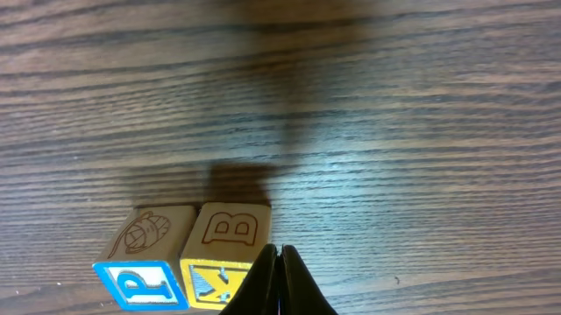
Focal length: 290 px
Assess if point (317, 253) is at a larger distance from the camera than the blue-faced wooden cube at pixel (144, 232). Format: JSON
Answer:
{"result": true}
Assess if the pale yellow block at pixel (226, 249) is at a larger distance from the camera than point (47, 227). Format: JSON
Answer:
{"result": false}
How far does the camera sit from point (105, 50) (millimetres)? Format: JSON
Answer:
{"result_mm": 92}
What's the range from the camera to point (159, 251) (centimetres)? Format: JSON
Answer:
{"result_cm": 10.2}
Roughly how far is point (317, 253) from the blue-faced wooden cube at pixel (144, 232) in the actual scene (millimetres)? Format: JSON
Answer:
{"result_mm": 77}
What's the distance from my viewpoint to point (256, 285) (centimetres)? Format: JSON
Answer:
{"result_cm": 6.5}
